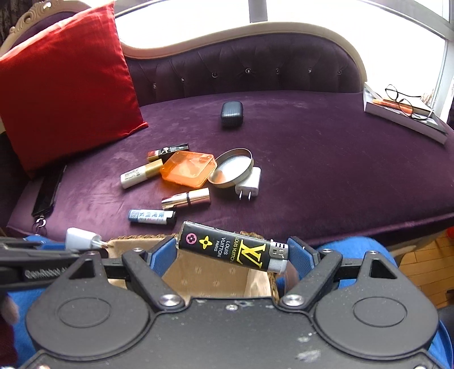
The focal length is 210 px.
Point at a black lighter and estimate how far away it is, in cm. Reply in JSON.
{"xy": [231, 250], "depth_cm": 12.6}
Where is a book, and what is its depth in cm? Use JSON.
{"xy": [405, 119], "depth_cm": 37.1}
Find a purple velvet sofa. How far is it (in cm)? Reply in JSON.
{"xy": [326, 148], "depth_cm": 35.3}
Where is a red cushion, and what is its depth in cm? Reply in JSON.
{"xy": [65, 85], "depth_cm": 32.7}
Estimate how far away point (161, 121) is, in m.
0.482
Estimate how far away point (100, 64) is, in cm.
36.0
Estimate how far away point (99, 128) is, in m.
0.417
